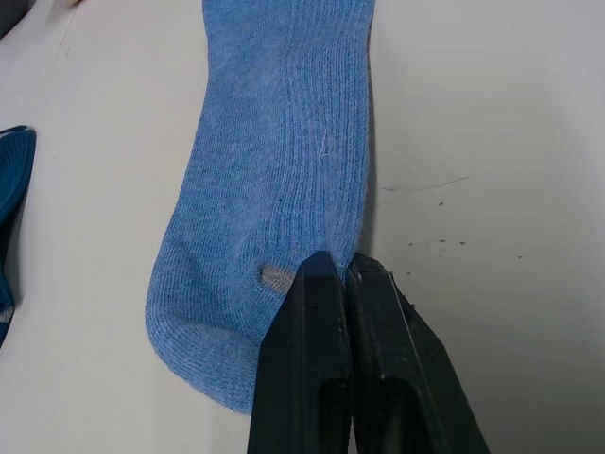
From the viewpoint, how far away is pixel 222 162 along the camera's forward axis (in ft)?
0.445

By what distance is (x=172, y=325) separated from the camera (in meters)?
0.104

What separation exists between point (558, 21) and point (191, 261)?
121 mm

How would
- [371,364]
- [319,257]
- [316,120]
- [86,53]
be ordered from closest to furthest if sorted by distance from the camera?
1. [371,364]
2. [319,257]
3. [316,120]
4. [86,53]

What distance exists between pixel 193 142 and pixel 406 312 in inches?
4.64

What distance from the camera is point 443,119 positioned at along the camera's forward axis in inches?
3.93

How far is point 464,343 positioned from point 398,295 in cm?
1.7

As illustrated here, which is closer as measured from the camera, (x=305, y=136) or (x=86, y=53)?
(x=305, y=136)

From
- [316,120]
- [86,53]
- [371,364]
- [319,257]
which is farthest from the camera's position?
[86,53]

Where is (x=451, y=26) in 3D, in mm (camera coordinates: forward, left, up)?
(110, -45, 59)

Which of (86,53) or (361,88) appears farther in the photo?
(86,53)

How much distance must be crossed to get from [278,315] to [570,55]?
0.092 m

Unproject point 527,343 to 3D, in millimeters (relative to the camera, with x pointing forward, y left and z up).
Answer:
(73, -45, -23)

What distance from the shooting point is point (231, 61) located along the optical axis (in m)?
0.154

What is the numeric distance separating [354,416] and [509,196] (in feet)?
0.194

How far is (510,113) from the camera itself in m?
0.092

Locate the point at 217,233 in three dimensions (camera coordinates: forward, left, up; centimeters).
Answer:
(12.4, 2.6, -0.2)

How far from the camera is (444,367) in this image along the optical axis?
0.062 meters

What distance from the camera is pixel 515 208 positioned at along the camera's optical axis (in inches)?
3.30

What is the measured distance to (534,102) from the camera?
0.090 meters

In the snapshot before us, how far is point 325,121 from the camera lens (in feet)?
0.370

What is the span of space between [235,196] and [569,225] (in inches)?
3.63
